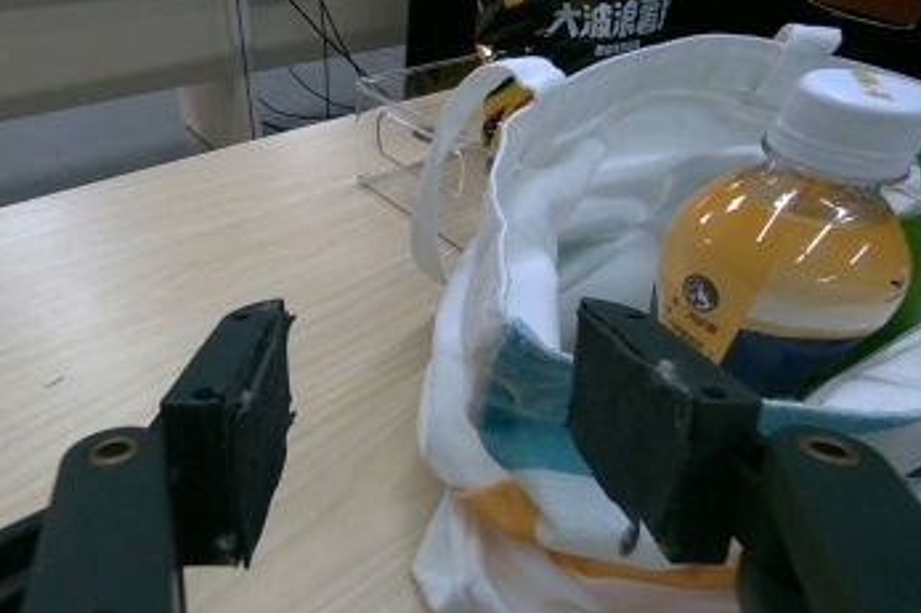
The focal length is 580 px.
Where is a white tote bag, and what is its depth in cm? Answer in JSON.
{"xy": [635, 128], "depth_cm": 31.0}
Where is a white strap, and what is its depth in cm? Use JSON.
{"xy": [532, 70], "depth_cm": 21.4}
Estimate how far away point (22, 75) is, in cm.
130.1
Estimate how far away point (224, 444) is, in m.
0.069
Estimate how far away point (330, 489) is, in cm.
24.0
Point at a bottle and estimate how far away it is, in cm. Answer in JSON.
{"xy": [784, 264], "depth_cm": 15.1}
